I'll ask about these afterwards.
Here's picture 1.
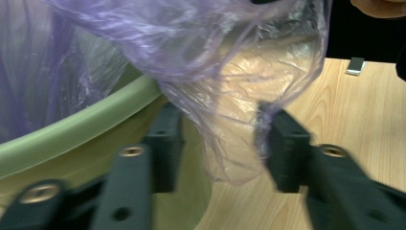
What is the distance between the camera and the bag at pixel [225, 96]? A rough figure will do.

Approximately 4 in.

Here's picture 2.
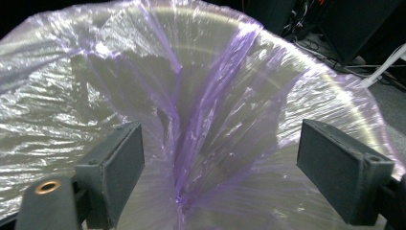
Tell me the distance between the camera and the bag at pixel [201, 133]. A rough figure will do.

That's 7 in.

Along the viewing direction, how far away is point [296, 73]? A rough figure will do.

Looks like 5 in.

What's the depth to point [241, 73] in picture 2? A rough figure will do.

Looks like 7 in.

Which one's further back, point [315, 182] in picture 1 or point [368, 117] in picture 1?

Point [368, 117] in picture 1 is deeper.

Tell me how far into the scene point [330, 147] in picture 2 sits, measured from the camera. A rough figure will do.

Maybe 3 in.

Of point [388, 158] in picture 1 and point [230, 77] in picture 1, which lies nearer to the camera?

It's point [230, 77] in picture 1.

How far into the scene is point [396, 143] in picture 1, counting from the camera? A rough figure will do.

Close to 10 in.

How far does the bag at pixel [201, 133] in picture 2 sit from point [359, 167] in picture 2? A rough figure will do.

The distance is about 5 in.

